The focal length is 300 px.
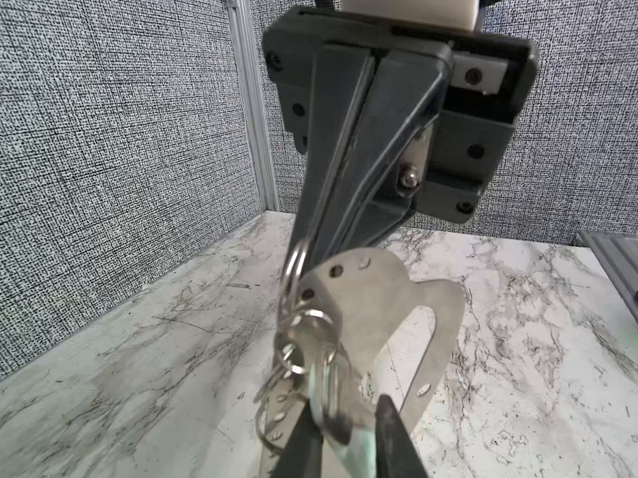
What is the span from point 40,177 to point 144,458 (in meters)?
0.371

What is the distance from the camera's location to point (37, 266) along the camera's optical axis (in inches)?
17.56

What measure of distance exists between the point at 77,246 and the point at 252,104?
0.462 metres

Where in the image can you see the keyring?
[374, 308]

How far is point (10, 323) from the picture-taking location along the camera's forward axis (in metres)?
0.425

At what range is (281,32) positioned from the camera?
11.4cm

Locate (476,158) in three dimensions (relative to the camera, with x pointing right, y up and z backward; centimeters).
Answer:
(6.6, 3.1, -12.0)

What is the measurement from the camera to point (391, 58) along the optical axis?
97 millimetres

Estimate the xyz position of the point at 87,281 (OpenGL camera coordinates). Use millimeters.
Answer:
(-348, -61, -498)

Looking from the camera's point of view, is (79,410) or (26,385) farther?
(26,385)

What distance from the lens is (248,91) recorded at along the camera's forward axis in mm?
745

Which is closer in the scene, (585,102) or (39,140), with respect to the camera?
(39,140)

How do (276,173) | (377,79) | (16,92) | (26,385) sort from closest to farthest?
(377,79)
(26,385)
(16,92)
(276,173)

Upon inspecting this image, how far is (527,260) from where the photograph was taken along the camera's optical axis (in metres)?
0.490

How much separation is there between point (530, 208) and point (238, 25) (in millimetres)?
729

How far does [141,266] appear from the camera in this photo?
0.570 meters

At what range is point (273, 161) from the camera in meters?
0.813

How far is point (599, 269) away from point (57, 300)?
0.824 meters
